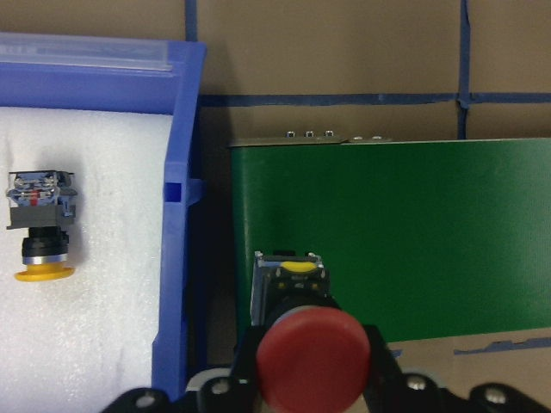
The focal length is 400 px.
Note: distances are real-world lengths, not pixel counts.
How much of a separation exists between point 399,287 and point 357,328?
0.592 feet

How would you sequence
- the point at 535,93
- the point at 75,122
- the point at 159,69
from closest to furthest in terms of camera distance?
the point at 159,69
the point at 75,122
the point at 535,93

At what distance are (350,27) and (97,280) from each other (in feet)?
0.991

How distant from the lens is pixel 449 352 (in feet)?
1.262

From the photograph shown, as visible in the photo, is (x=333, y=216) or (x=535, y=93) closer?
(x=333, y=216)

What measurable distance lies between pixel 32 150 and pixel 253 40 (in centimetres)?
19.9

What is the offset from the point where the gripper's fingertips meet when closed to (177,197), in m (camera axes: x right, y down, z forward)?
(-0.065, -0.063, 0.051)

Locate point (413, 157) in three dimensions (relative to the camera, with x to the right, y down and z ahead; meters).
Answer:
(0.100, -0.038, 0.295)

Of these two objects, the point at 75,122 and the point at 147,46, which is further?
the point at 75,122

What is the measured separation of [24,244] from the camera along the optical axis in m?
0.282

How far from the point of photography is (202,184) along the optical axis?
0.318 m

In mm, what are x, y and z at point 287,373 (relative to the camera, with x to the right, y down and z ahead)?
(3, 52, 125)

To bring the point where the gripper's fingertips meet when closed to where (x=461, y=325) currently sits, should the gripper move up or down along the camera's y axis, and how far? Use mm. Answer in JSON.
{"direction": "down", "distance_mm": 32}

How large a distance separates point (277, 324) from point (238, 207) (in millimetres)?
163

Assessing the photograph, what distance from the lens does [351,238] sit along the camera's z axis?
11.51 inches

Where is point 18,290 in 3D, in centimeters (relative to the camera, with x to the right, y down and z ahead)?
(-20.1, 6.4, 30.8)

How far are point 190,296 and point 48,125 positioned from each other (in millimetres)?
179

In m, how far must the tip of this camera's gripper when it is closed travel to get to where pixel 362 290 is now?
0.144

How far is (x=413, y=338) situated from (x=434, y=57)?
0.813ft

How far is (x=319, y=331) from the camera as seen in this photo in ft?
0.410

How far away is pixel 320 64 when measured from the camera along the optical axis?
35.4 cm

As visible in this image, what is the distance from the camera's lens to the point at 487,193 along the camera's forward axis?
1.000 feet

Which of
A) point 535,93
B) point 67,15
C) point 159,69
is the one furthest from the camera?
point 535,93

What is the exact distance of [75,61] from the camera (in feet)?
0.878

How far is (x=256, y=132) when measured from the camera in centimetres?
35.2

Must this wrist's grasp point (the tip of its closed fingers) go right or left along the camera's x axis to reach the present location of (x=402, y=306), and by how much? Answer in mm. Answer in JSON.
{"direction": "right", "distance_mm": 81}
